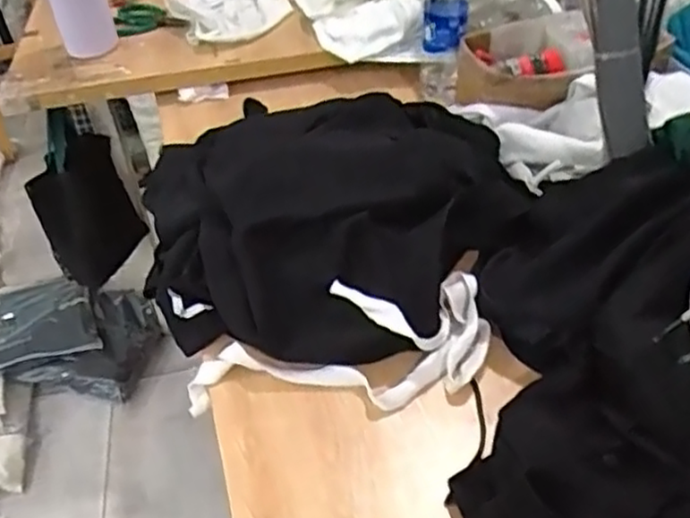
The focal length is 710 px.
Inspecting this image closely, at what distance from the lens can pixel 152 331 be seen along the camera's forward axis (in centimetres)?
164.5

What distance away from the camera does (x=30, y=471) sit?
1403 millimetres

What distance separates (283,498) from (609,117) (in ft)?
1.570

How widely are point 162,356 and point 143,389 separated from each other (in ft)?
0.272

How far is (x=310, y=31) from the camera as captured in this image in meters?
1.122

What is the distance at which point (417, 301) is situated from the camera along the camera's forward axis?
65.3 centimetres

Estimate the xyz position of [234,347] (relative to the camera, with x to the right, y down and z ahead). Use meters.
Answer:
(-0.103, 0.082, 0.656)

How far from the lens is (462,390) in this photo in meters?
0.626

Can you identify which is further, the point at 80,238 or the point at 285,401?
the point at 80,238

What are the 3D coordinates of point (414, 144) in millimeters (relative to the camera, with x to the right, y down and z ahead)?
(70, -115, 713)

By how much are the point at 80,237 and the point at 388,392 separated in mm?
889

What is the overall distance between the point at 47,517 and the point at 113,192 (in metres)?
0.647

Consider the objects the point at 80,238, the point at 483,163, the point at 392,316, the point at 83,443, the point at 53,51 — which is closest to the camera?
the point at 392,316

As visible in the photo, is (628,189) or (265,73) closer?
(628,189)

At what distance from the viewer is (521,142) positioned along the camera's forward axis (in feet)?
2.728

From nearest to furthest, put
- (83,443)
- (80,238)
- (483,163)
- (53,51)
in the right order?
1. (483,163)
2. (53,51)
3. (80,238)
4. (83,443)

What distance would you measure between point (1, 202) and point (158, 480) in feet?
3.334

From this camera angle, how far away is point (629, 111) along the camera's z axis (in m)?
0.707

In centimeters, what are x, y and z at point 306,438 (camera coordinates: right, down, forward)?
(-3.3, 15.4, 60.5)

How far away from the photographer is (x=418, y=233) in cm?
68.1

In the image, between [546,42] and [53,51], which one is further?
[53,51]

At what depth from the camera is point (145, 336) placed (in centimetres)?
162.2

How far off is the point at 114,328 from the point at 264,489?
111.1cm
